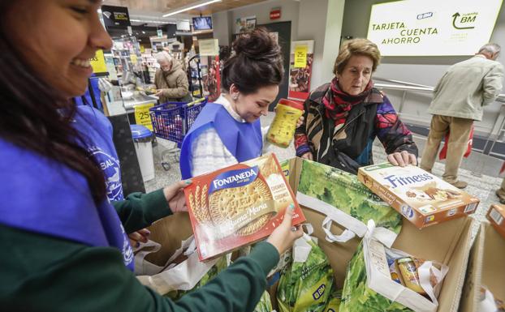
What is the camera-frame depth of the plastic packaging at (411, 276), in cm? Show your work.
Edge pixels: (409, 256), (423, 296)
Actual size parallel to the image plane ≈ 14.0 cm
Apparent size = √((423 − 409)² + (296 − 256)²) = 42 px
Focal length ≈ 240 px
Depth = focal length × actual size / apparent size = 240 × 14.0 / 42 = 80.0 cm
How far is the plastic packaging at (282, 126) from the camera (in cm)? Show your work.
Edge pixels: (293, 100), (276, 146)
Actual size parallel to the image plane ≈ 24.9 cm
Apparent size = √((293 − 276)² + (146 − 100)²) = 49 px
Depth = focal length × actual size / apparent size = 240 × 24.9 / 49 = 122.0 cm
